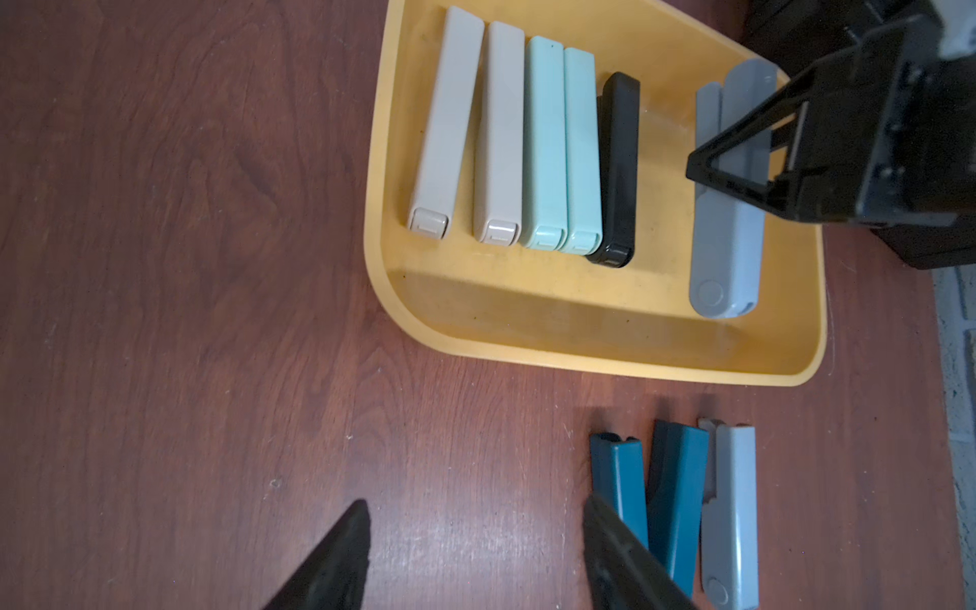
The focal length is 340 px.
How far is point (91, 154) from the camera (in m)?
0.18
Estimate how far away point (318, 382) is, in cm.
21.0
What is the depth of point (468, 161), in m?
0.25
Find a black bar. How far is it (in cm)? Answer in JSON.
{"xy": [618, 168], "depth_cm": 25.9}
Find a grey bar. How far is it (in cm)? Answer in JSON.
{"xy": [726, 253], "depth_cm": 21.1}
